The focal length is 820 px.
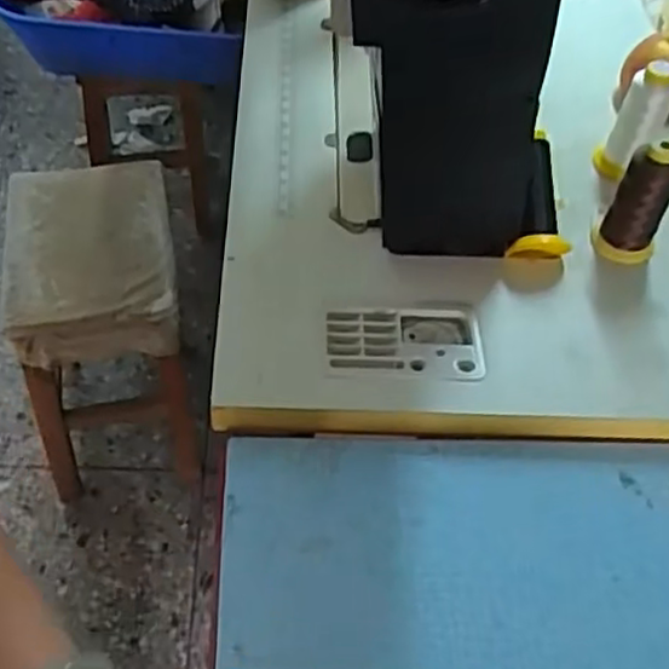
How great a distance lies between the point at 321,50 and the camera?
3.556 ft

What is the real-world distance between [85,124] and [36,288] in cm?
113.4

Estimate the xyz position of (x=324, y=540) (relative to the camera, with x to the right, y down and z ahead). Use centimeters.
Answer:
(-0.9, 16.9, 67.6)

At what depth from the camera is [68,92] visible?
2.196 metres

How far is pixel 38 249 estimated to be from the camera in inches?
46.86

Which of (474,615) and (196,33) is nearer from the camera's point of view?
(474,615)

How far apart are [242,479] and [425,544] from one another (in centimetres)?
16.0

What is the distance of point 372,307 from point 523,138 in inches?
8.01

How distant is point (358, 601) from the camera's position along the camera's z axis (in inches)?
25.33

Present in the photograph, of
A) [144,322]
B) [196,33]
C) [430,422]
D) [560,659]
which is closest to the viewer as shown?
[560,659]

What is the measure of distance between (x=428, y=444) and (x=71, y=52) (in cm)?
101.1

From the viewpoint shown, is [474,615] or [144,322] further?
[144,322]

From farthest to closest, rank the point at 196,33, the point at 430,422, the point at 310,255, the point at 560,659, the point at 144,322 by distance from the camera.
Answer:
1. the point at 196,33
2. the point at 144,322
3. the point at 310,255
4. the point at 430,422
5. the point at 560,659

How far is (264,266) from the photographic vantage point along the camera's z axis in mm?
829

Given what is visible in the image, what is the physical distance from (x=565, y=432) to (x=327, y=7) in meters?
0.740

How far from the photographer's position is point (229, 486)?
2.286 feet

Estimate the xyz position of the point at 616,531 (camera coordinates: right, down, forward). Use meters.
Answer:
(0.229, 0.162, 0.697)

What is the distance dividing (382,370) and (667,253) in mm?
343

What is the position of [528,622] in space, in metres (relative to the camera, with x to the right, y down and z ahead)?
(0.147, 0.221, 0.647)

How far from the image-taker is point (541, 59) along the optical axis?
0.650 m

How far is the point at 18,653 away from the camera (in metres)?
0.353

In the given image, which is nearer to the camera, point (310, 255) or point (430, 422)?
point (430, 422)

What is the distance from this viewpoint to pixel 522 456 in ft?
2.420
